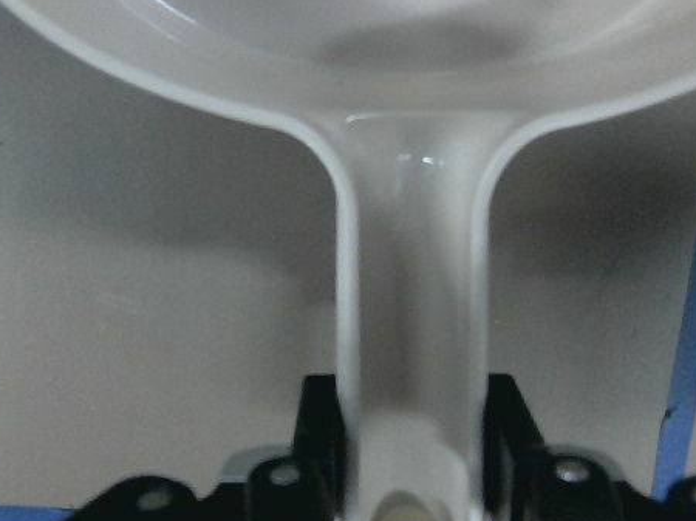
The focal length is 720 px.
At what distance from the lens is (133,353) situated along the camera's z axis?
0.735ft

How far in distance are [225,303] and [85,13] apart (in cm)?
9.0

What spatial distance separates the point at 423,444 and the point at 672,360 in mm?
105

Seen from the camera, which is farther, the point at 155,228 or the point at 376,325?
the point at 155,228

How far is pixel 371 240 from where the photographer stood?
16.1 centimetres

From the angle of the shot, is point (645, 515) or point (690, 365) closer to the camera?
point (645, 515)

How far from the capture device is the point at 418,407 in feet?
0.53

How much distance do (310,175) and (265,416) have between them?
3.06 inches

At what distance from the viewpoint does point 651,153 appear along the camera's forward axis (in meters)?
0.21

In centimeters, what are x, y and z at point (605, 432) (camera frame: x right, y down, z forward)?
(8.2, 5.5, 22.7)

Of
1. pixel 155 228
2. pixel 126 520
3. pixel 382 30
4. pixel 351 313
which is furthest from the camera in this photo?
pixel 155 228

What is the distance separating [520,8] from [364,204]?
74mm

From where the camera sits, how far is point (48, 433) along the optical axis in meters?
0.23

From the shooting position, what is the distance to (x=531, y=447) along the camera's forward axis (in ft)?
0.39

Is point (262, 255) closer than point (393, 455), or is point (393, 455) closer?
point (393, 455)

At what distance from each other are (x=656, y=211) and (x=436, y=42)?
0.275 feet

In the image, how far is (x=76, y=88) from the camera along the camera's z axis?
209 millimetres

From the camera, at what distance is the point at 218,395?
0.23 metres

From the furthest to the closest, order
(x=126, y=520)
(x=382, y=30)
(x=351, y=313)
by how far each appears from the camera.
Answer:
(x=382, y=30) > (x=351, y=313) > (x=126, y=520)

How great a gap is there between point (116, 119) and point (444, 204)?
106 millimetres

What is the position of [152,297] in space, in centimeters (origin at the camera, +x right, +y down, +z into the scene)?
(-6.0, 1.1, 22.0)

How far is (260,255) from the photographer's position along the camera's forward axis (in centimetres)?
21.7

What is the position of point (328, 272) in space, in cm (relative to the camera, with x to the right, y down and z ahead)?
(-0.6, 0.4, 21.8)
